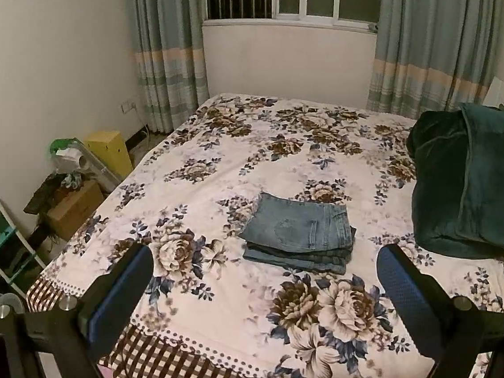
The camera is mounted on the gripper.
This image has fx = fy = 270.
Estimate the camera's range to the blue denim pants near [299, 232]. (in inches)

About 32.3 in.

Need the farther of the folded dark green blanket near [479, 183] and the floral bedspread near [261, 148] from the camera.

The floral bedspread.

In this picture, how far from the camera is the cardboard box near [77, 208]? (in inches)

About 56.8 in.

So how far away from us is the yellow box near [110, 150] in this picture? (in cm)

About 176.7 cm.

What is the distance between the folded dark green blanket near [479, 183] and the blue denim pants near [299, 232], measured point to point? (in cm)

About 70.0 cm.

